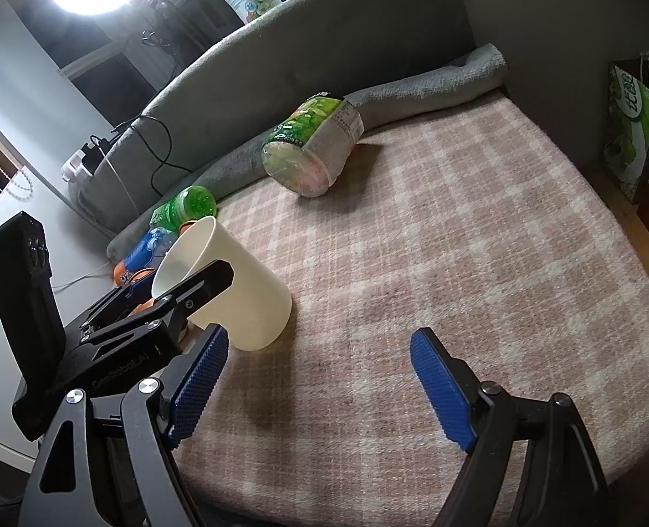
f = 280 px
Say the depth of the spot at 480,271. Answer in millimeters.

~166 mm

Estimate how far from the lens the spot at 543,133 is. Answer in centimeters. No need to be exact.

~18 cm

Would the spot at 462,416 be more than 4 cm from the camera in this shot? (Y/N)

Y

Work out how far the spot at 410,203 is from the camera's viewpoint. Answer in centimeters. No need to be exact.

~23 cm

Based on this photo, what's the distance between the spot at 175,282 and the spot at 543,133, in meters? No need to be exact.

~0.36 m

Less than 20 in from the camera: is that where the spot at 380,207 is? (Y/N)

Y

